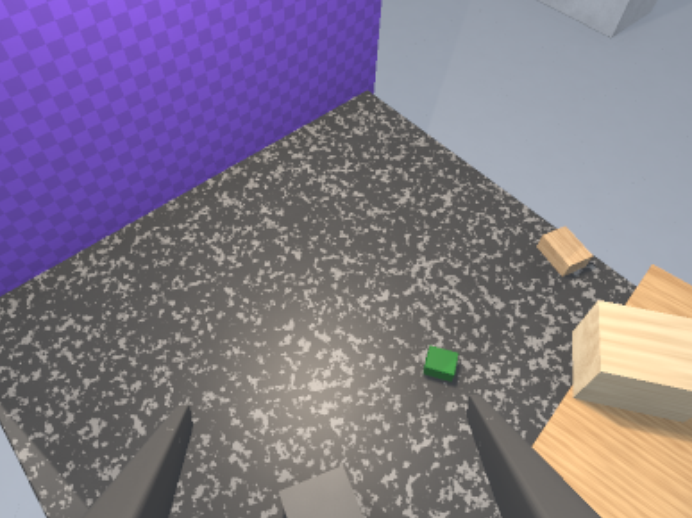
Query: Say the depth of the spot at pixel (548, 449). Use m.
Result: 0.413 m
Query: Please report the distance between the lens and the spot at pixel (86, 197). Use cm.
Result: 47.6 cm
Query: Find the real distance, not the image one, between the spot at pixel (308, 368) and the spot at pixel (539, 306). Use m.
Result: 0.215 m
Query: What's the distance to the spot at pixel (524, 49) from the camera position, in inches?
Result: 80.3 in
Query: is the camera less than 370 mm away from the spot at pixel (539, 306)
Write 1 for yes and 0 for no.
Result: 0
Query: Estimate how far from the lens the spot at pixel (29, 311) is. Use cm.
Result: 47.1 cm
